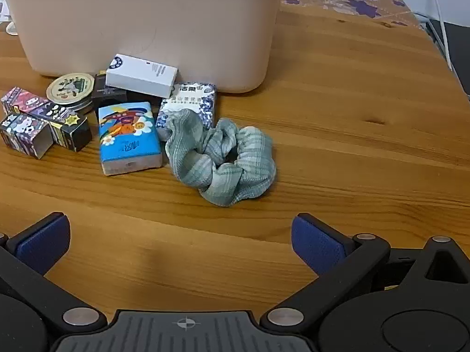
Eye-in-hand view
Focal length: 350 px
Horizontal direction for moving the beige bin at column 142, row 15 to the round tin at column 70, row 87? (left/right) left
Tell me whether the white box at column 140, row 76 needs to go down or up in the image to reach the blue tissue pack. down
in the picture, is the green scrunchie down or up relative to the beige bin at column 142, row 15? down
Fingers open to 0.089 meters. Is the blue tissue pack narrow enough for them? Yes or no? yes
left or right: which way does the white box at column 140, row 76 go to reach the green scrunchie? right
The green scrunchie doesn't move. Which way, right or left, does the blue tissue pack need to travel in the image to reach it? right
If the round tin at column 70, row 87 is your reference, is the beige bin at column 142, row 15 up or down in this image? up
